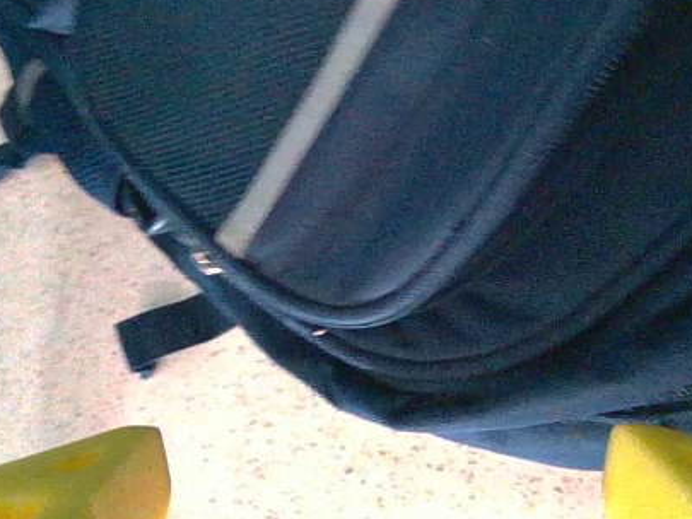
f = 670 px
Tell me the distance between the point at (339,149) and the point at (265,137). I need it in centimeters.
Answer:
They're about 2.4 centimeters apart.
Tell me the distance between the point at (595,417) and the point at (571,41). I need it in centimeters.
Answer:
They're about 9.4 centimeters apart.
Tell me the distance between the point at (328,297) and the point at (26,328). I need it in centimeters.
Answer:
They're about 33.3 centimeters apart.
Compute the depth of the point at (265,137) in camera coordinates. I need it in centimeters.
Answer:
Approximately 17.8 centimeters.
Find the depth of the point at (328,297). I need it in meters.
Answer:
Its depth is about 0.176 meters.
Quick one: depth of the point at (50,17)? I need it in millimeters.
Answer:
Close to 247 millimeters.
